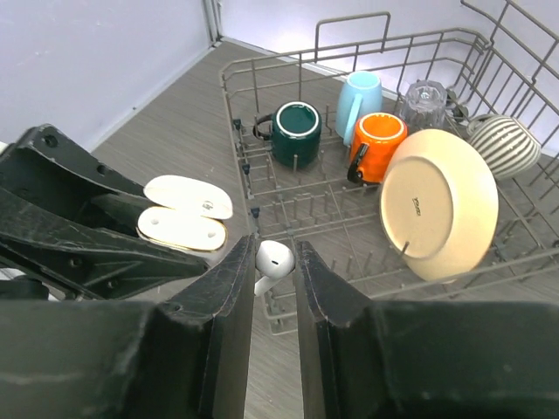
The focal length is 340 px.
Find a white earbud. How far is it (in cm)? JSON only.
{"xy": [274, 257], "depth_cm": 14.2}
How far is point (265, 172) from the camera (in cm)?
62.7
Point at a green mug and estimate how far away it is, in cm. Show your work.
Position in the image: (293, 135)
Endpoints: (271, 152), (317, 112)
Size in pixels = sqrt((317 - 271)^2 + (152 - 112)^2) = 61 px
Actual size: about 10.5 cm
Distance from the camera = focal length * actual size / size in pixels = 340 * 10.5 / 61 = 58.5 cm
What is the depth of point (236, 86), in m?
0.791
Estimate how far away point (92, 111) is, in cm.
73.6
